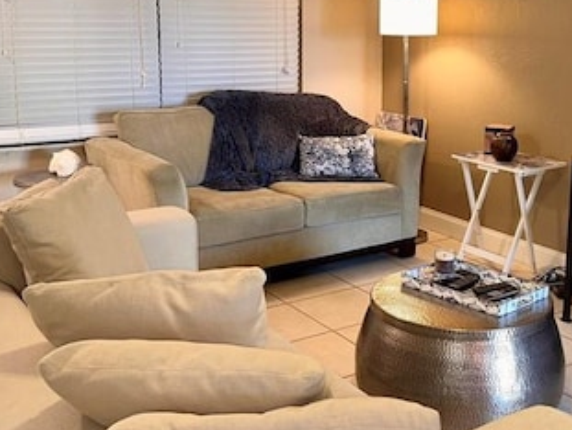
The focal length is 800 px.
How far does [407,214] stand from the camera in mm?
4426

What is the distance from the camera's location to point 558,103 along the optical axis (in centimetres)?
410

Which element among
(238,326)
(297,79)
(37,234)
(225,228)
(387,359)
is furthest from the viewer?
(297,79)

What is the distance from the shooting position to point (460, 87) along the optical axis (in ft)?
15.6

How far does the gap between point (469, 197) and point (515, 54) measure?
851mm

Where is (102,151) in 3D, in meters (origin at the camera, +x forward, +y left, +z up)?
(4.14, 0.91, 0.32)

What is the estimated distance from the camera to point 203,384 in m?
1.36

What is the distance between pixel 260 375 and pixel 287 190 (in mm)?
2879

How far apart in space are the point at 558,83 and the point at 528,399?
2146 millimetres

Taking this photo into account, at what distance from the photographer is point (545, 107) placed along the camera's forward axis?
4.19 m

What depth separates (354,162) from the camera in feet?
14.5

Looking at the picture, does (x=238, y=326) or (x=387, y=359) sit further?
(x=387, y=359)

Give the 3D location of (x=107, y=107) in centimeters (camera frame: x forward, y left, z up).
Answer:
(450, 96, 59)

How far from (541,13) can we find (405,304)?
7.24ft

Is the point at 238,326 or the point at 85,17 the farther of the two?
the point at 85,17

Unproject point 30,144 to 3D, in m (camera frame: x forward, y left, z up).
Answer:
(4.33, 1.31, 0.38)

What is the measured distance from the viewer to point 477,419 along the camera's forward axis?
245 cm

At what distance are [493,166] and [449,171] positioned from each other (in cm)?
98

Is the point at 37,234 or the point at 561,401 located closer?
the point at 37,234

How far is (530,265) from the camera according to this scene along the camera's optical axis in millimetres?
4274

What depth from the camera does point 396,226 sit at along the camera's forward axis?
4408 mm

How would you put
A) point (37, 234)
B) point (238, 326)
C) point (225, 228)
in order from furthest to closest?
point (225, 228), point (37, 234), point (238, 326)

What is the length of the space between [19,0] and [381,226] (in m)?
2.19
